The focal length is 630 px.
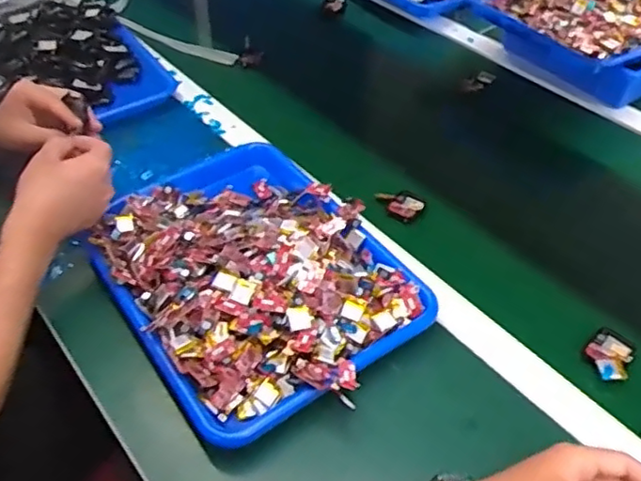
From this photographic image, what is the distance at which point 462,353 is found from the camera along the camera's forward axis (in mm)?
570

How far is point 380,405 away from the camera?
1.836ft

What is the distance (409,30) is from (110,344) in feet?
2.225

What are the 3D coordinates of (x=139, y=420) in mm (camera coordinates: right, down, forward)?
(-168, 167, 581)

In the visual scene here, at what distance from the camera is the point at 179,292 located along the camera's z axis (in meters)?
0.574

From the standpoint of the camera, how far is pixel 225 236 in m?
0.616

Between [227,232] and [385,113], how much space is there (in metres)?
0.521

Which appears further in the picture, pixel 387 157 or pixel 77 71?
pixel 387 157

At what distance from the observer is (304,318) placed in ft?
1.793

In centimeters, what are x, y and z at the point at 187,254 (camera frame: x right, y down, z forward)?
(-12.8, 1.3, 60.4)

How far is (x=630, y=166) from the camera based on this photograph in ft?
2.677

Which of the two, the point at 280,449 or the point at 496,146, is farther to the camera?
the point at 496,146

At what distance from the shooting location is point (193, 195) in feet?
2.338

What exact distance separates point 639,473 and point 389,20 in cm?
78.0

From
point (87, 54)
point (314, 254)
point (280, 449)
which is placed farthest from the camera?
point (87, 54)

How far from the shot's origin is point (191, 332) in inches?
22.02

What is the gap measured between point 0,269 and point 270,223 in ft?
0.799

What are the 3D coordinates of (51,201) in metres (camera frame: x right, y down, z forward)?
(-0.245, -0.035, 0.570)

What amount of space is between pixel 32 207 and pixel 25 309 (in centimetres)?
9.3

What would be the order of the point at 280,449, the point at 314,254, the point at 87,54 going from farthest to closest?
1. the point at 87,54
2. the point at 314,254
3. the point at 280,449

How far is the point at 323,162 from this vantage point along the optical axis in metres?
1.066

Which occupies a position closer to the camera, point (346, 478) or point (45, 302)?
point (346, 478)

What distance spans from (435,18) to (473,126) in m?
0.196
